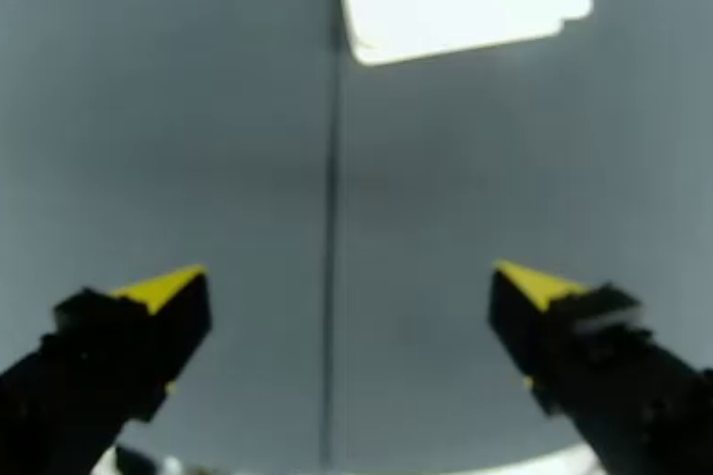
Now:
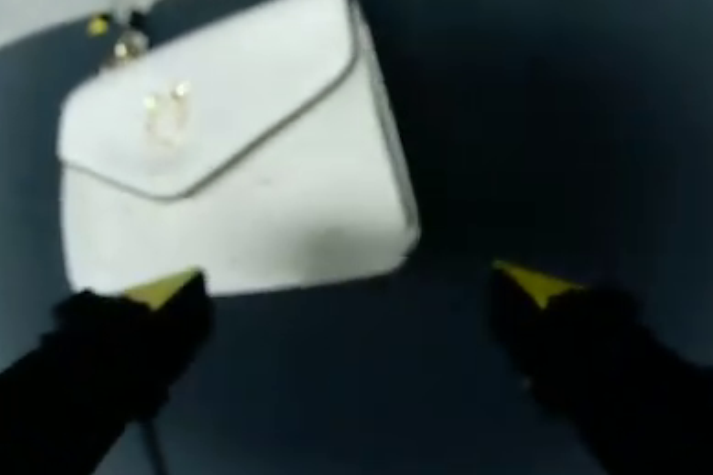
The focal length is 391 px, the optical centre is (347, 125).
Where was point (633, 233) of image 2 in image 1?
[647, 46]
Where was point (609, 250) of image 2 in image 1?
[638, 52]
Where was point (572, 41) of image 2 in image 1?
out of view
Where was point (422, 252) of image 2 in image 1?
[560, 36]
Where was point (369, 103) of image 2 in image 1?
out of view
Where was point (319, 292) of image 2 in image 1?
[510, 58]
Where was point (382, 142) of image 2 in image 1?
out of view
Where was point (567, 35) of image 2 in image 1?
out of view
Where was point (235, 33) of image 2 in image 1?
out of view
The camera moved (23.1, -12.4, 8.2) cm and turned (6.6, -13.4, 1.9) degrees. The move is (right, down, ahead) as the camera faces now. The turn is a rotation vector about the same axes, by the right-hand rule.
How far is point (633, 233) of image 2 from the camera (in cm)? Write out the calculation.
Match in image 1: (647, 46)
Lens distortion: too large to triangulate
Depth by eye ~ 16.9 cm
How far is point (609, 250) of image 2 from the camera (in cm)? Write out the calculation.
Match in image 1: (638, 52)
Lens distortion: too large to triangulate
Depth by eye ~ 17.2 cm
